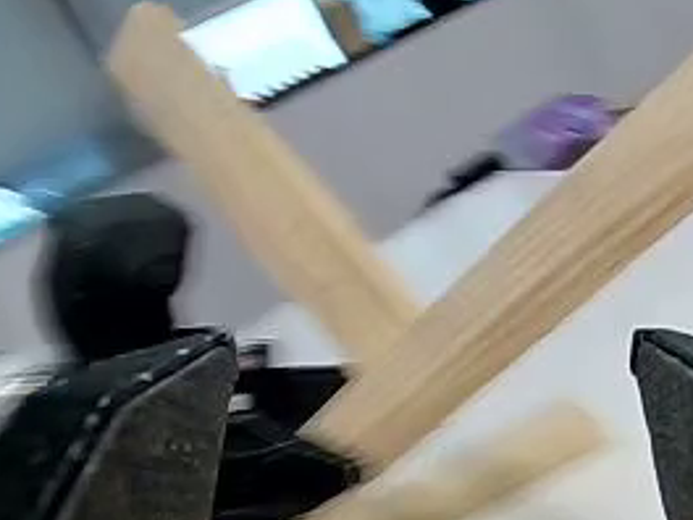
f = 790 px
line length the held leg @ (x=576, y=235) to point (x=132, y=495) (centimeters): 13.9
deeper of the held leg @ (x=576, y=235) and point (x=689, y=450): held leg @ (x=576, y=235)
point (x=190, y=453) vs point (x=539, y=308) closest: point (x=190, y=453)
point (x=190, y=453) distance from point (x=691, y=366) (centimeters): 5.4
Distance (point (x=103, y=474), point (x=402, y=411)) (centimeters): 15.2
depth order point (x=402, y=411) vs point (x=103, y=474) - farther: point (x=402, y=411)
